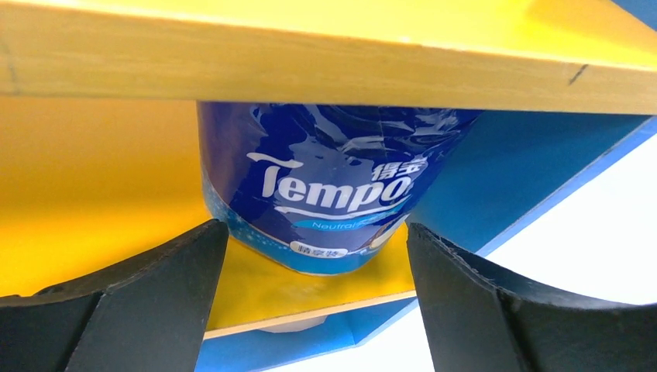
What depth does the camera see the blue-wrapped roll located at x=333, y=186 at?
10.4 cm.
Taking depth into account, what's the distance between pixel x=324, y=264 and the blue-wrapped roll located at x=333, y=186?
5.5 cm.
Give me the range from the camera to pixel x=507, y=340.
6.5 cm.
